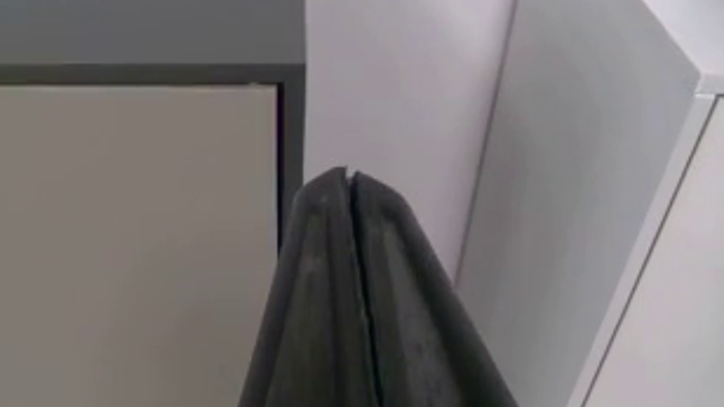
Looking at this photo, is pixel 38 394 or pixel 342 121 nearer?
pixel 38 394

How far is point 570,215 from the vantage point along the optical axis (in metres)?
0.500

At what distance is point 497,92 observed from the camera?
0.655 metres

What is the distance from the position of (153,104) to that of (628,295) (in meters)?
0.270

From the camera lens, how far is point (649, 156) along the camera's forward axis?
39.4cm

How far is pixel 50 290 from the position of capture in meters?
0.408

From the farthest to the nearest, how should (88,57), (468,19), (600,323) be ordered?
1. (468,19)
2. (600,323)
3. (88,57)

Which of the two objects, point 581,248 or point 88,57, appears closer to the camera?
point 88,57

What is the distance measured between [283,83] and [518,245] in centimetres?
30.7

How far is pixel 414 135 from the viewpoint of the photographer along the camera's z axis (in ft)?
2.280

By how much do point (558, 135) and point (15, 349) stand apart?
1.185 ft

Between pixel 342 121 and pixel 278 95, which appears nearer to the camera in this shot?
pixel 278 95

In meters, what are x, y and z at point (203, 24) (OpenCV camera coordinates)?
(-0.074, -0.082, 0.358)

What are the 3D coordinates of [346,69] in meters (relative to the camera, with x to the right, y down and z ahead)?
(-0.016, -0.110, 0.649)

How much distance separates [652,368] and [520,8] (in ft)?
0.888

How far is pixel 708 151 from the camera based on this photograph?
0.374 metres

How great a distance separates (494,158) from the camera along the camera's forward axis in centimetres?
66.0

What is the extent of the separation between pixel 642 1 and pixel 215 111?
22.1 cm

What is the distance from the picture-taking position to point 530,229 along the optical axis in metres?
0.571

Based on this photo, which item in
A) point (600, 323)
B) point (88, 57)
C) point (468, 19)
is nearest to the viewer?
point (88, 57)

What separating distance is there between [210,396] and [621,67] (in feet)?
0.991

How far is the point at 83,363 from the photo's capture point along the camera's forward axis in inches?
17.73

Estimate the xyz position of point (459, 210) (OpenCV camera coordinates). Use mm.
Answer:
(88, 7, 750)
